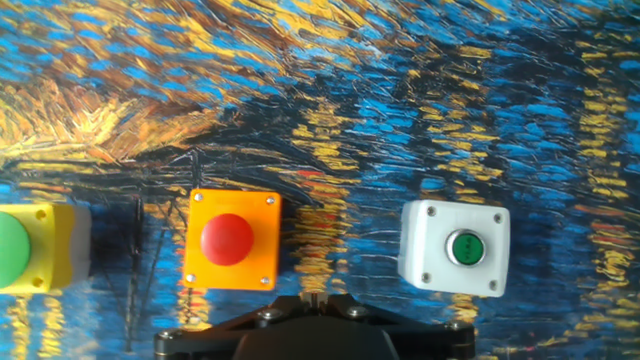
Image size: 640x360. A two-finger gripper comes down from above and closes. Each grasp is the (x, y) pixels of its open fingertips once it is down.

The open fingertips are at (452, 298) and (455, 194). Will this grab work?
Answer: Yes

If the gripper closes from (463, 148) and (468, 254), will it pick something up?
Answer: No

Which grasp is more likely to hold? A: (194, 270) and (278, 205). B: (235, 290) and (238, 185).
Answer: B

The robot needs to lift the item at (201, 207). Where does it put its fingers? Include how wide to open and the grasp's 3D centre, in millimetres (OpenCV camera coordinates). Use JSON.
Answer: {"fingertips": [[185, 235], [290, 240]], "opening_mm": 90, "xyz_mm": [-73, 54, 390]}

